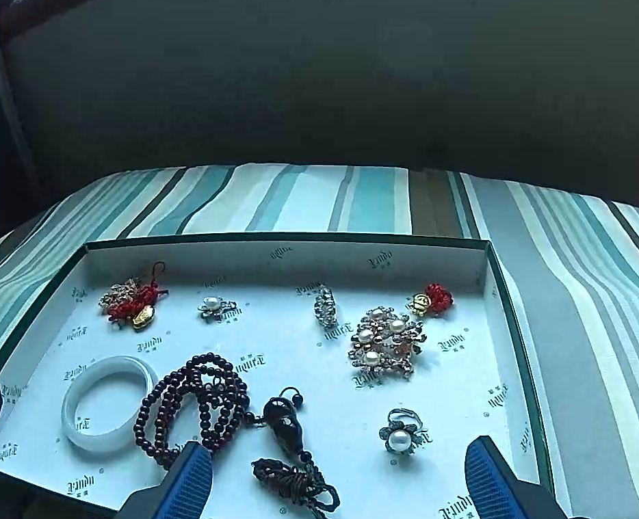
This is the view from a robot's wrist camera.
The picture puts the point at (152, 145) at a depth of 79.2 centimetres.
In this image, the depth of the point at (41, 49) is roughly 67.5 centimetres.
Measured from the camera, the point at (246, 371) is 24.2 centimetres away.
The distance from the camera to the point at (336, 472) comes out to 18.5 centimetres.
Going straight from the point at (152, 145) to the point at (41, 49) covers 37.0 centimetres.
